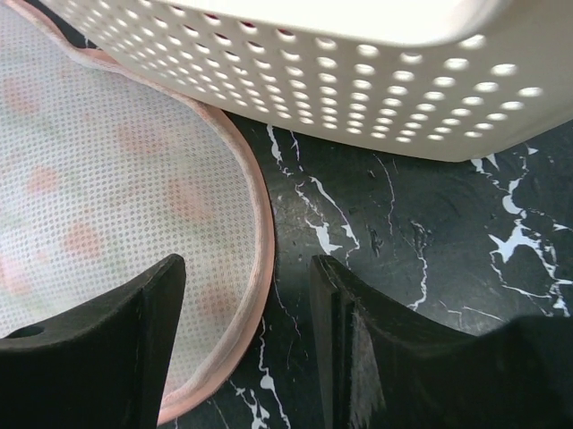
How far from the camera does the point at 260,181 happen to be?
0.206 metres

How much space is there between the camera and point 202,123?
211 mm

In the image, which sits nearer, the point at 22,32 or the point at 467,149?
the point at 467,149

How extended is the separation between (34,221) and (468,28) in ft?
0.750

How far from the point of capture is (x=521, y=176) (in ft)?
0.632

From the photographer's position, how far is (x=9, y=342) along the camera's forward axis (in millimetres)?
61

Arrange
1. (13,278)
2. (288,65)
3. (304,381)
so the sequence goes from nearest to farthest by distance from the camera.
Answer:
(288,65) → (304,381) → (13,278)

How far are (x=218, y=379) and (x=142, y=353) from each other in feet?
0.374

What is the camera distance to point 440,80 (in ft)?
0.331

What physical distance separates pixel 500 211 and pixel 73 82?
241 millimetres

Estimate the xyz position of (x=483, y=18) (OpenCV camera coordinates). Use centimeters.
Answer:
(3.2, -3.2, 6.5)

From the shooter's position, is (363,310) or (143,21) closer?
(363,310)

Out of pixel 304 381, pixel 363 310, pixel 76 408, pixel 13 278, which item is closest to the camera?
pixel 76 408

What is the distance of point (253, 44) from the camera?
4.18 inches

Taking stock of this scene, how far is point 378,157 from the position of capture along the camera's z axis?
201 millimetres

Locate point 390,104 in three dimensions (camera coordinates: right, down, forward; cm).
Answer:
(3.3, -3.5, 12.5)

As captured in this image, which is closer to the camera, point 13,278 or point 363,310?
point 363,310

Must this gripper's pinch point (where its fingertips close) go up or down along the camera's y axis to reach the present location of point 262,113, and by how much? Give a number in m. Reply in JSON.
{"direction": "up", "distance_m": 0.065}

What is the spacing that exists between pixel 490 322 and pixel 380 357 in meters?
0.148

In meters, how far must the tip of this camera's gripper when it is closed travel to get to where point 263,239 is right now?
0.054

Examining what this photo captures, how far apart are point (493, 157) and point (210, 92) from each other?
14.0cm

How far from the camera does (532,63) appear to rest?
84mm

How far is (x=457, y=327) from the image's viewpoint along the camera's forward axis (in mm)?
190

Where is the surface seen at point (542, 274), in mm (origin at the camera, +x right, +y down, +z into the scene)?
(121, 29, 188)

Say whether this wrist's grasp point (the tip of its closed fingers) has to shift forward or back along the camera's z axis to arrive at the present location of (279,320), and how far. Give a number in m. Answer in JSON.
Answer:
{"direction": "forward", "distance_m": 0.050}

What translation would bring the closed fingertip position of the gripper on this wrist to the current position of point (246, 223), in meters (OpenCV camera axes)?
(-0.006, -0.014, 0.057)

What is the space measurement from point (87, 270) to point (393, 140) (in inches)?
6.80
